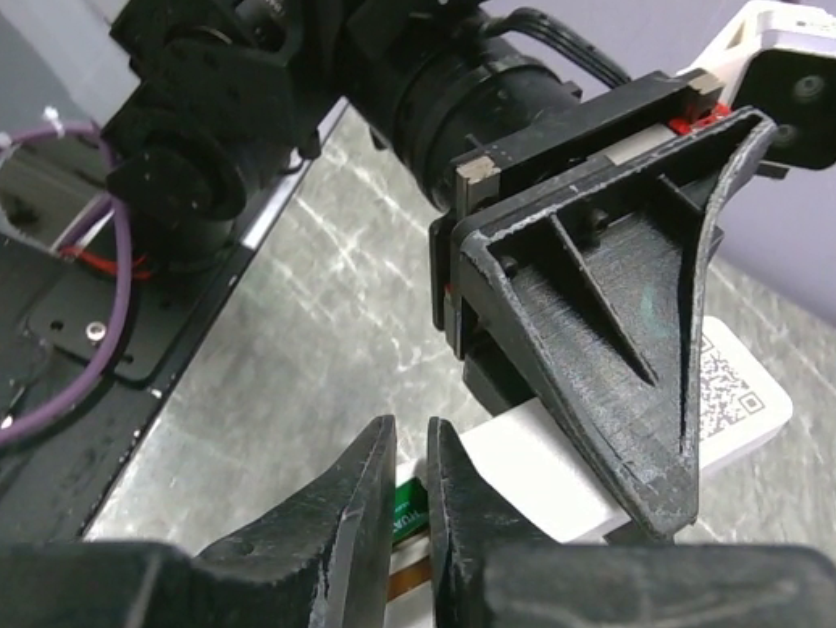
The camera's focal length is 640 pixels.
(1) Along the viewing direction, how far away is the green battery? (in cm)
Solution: about 14.5 cm
